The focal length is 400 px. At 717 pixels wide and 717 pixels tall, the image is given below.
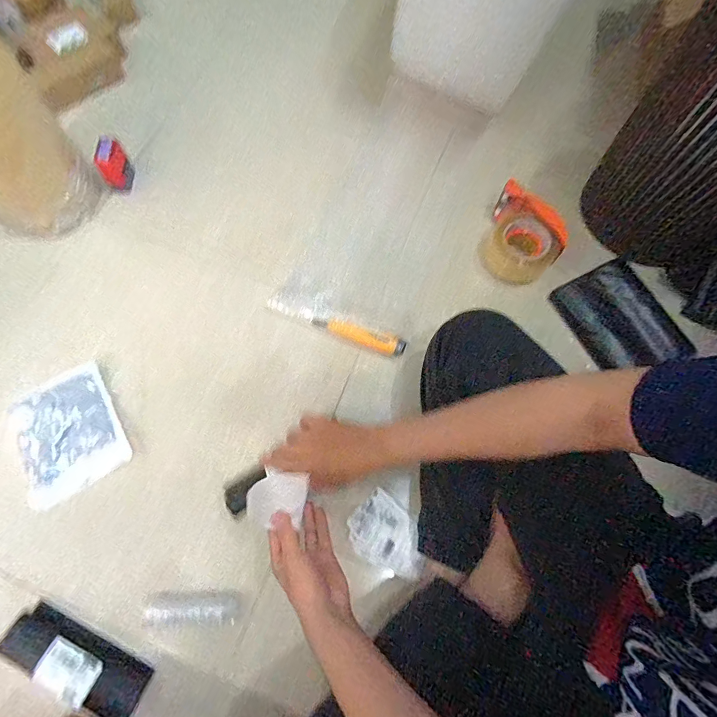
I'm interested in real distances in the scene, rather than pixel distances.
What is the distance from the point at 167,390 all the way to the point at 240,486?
238 millimetres

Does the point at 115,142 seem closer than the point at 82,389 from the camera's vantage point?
No

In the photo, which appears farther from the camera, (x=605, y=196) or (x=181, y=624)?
(x=605, y=196)

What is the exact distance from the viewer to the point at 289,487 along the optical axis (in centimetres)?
49.6

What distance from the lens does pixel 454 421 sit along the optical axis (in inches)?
19.35

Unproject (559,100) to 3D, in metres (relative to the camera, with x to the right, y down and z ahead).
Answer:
(0.427, -0.549, 0.893)

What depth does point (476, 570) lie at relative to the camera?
52.7 centimetres

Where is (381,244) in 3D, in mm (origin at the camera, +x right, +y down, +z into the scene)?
(45, -222, 793)

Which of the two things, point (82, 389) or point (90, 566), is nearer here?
point (90, 566)

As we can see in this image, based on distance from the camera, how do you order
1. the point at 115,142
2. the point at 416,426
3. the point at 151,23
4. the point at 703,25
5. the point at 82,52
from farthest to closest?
the point at 151,23 > the point at 82,52 > the point at 115,142 > the point at 703,25 > the point at 416,426

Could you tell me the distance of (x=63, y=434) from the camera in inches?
24.13

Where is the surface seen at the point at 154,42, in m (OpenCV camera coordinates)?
(-0.504, -0.777, 0.987)

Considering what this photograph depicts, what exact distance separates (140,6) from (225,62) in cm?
22.0

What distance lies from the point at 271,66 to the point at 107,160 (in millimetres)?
497

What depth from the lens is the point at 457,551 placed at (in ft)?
1.775

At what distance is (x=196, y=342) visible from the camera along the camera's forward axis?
73.3 centimetres

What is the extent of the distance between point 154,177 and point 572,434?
915 mm

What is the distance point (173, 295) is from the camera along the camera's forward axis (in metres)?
0.768

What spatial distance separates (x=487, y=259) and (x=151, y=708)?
87.2cm

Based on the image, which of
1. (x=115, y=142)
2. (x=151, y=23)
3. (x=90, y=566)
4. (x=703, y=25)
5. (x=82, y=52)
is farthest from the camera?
(x=151, y=23)

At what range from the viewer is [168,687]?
0.527 meters

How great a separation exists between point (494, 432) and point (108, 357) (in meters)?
0.657

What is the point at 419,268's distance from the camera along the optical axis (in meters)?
0.782
